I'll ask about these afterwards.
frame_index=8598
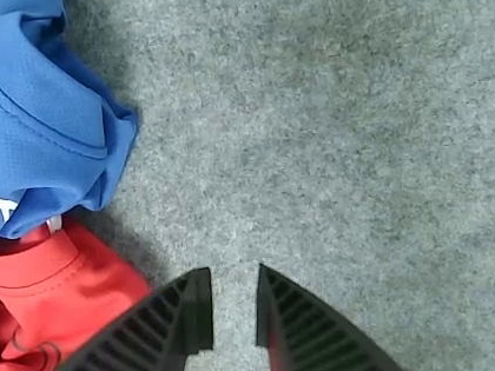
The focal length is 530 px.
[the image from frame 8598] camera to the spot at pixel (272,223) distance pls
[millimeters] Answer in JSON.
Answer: {"value_mm": 252}
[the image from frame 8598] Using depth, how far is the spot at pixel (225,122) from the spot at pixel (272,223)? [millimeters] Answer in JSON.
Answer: {"value_mm": 52}
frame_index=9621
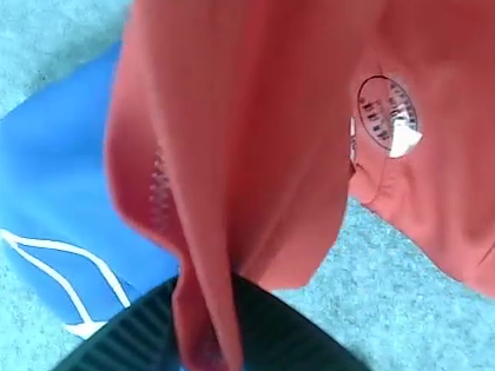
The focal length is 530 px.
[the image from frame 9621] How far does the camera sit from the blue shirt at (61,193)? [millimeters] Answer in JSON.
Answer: {"value_mm": 227}
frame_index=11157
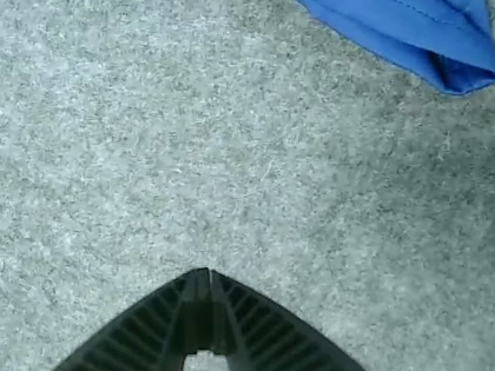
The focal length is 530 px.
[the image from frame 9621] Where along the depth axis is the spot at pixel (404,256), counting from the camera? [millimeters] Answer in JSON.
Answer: {"value_mm": 246}
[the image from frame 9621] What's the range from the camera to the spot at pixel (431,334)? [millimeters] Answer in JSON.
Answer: {"value_mm": 249}
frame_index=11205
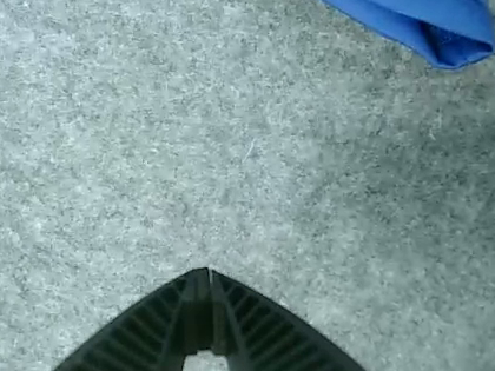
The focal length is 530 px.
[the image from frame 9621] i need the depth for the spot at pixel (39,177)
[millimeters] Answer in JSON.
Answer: {"value_mm": 226}
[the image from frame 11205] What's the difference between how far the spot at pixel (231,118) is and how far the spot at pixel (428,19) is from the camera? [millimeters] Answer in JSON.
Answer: {"value_mm": 34}
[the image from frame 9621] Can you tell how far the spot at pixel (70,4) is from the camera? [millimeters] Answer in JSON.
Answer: {"value_mm": 280}
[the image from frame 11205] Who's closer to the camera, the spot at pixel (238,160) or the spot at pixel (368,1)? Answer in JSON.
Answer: {"value": "spot at pixel (368,1)"}
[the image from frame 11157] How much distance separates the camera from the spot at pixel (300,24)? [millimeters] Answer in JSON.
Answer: {"value_mm": 209}
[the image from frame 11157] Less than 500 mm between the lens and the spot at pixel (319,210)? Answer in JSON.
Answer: {"value": true}
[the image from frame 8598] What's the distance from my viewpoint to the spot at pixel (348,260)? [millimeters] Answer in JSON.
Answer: {"value_mm": 252}
